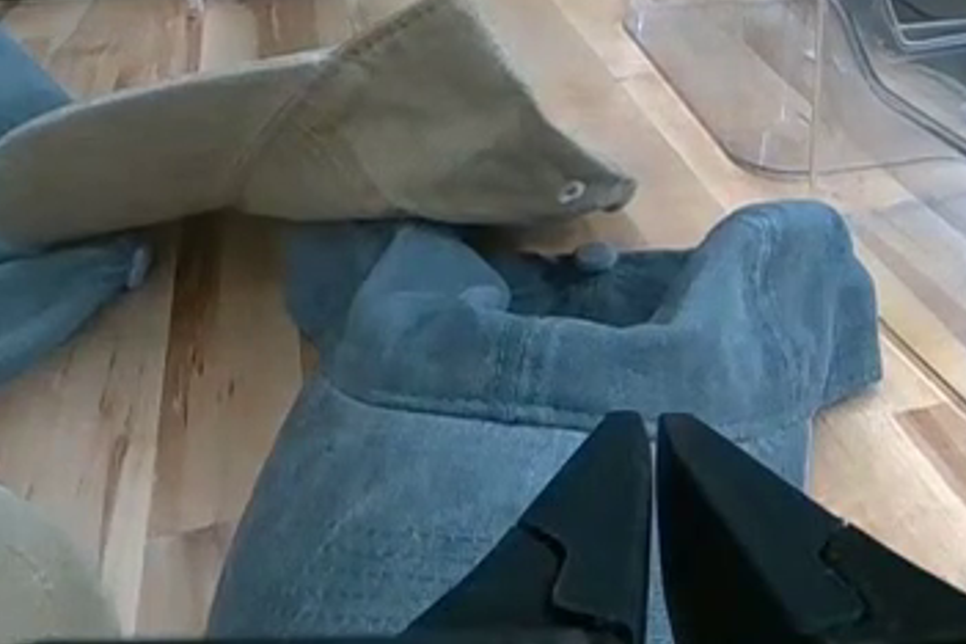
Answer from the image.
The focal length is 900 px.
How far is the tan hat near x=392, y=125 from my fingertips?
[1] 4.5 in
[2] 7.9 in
[2]

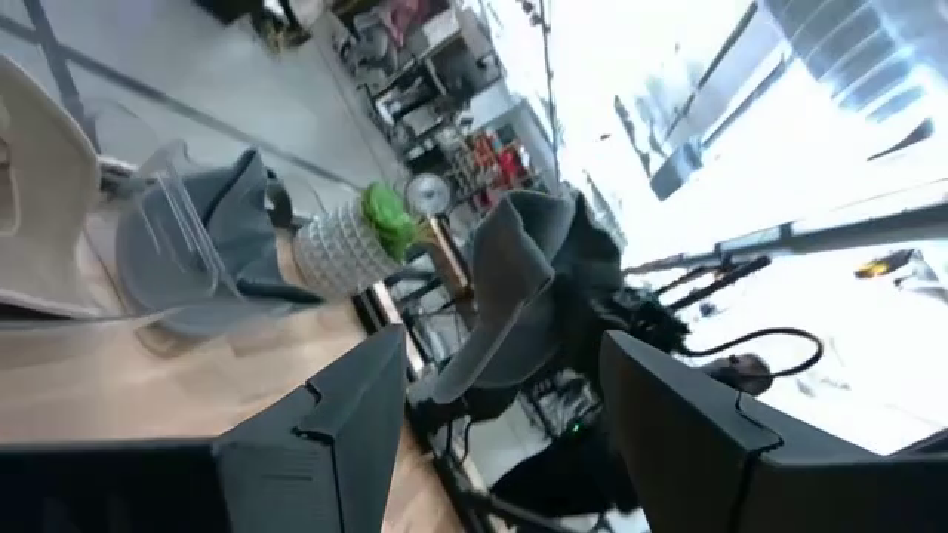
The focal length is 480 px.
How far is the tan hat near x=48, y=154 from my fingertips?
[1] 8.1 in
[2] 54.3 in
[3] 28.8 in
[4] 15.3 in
[4]

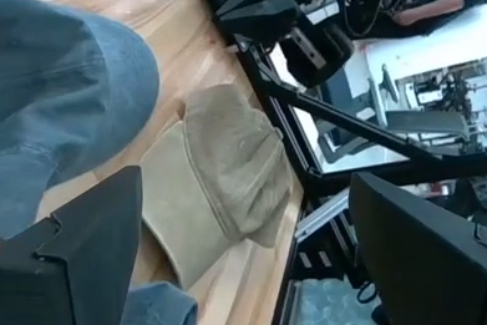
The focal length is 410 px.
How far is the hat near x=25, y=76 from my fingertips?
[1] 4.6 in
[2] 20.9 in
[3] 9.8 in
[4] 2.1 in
[3]

